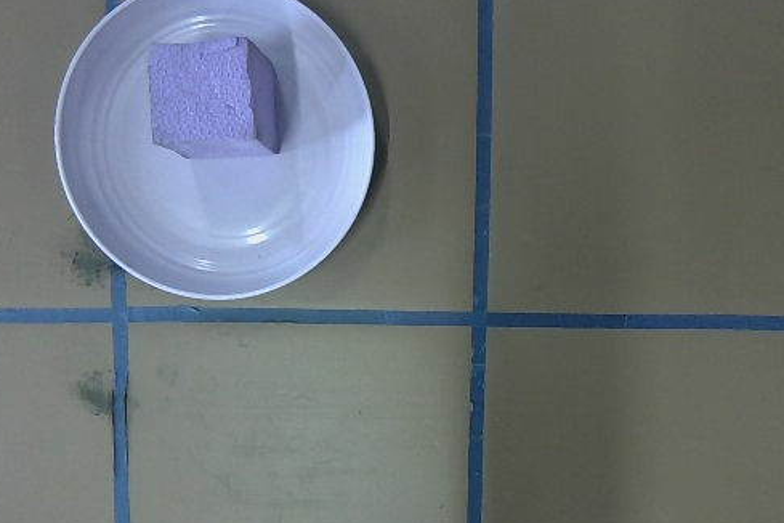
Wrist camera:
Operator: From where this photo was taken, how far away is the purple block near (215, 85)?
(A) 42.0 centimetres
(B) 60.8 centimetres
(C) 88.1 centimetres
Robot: (A)
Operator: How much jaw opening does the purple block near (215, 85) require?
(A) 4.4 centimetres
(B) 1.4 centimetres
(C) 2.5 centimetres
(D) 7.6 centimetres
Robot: (D)
